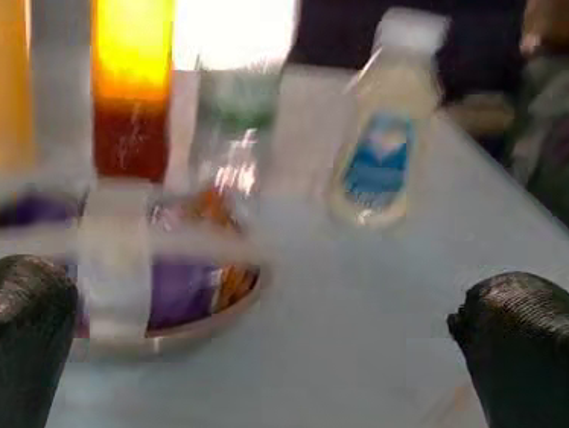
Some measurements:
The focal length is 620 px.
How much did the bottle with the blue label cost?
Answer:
I can't tell its price from the photo.
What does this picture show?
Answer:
It is a blurry view of a pale tabletop with a cream-coloured bottle with a white cap and blue label, a round metal-rimmed container holding purple and orange items, other bottles behind it, and two dark gripper fingers at the edges.
When you look at this photo, can you tell me which of the two, the bowl at (105, 274) or the surface at (110, 14), is positioned farther away from the camera that took it?
Answer:
surface at (110, 14)
Is the surface at (171, 396) nearer the camera than the surface at (89, 192), or is it the reverse?
Answer:
surface at (171, 396)
What's the camera's distance to the surface at (154, 291) (cm)?
Answer:
25.2
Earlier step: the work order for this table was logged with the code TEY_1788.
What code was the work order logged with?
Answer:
The work order was logged with the code TEY_1788.
Depth to the surface at (12, 166), please. In cm, please.
Answer:
43.0
